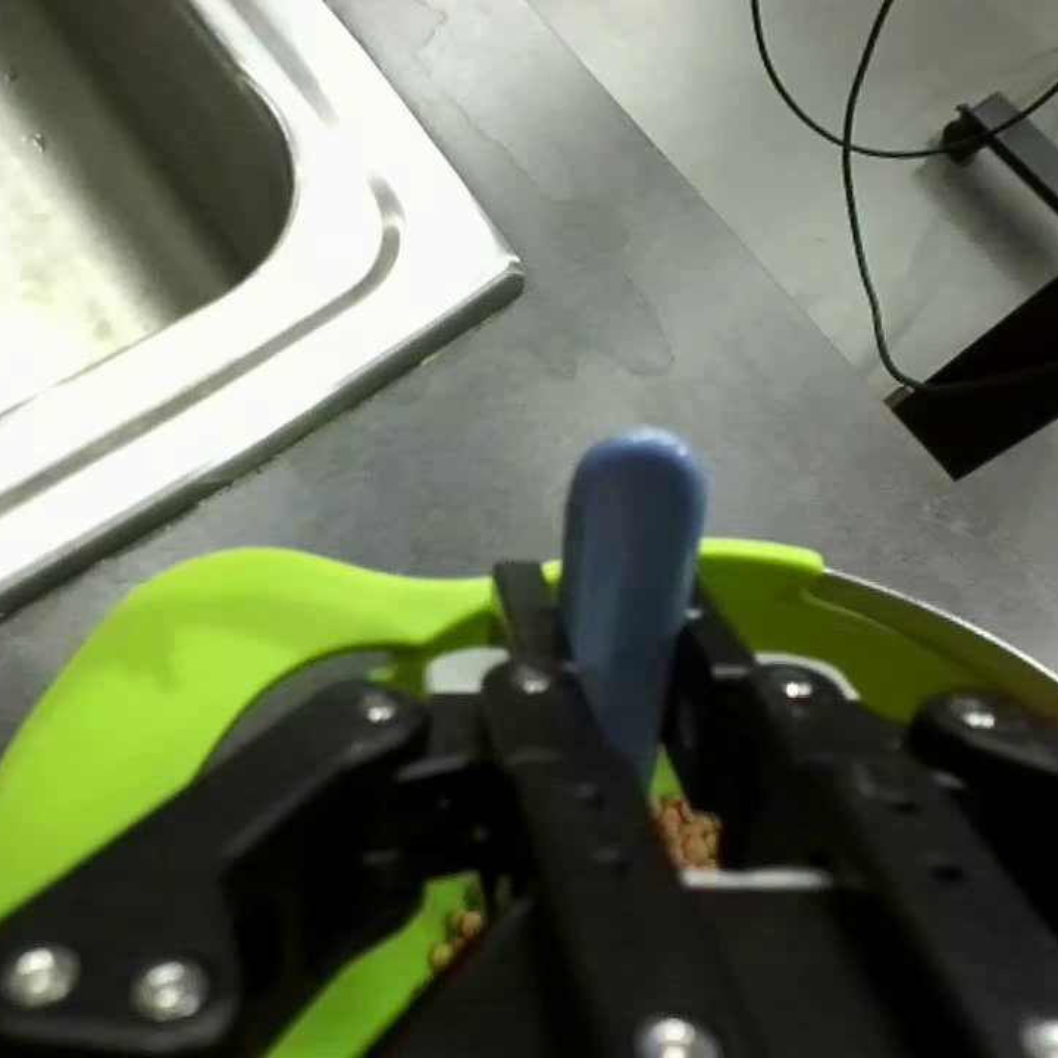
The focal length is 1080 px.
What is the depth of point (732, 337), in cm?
30.7
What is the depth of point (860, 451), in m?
0.299
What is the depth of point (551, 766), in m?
0.102
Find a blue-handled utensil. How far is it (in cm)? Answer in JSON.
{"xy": [639, 573], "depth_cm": 14.8}
